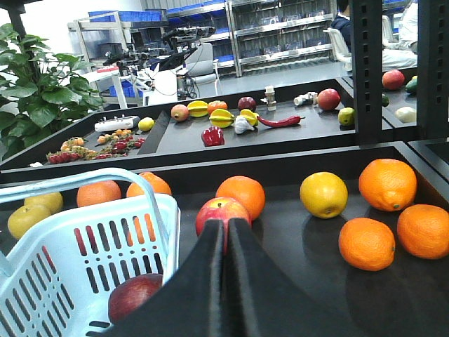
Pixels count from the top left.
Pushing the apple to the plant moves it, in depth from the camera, farther
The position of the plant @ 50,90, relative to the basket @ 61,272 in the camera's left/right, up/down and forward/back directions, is 939mm to the left, 613mm up and 1877mm forward.
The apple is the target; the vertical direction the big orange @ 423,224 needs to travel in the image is down.
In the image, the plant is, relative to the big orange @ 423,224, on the left.
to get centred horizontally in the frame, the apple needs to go right.
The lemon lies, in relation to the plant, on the right side of it in the image.
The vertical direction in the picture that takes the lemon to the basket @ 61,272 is down.
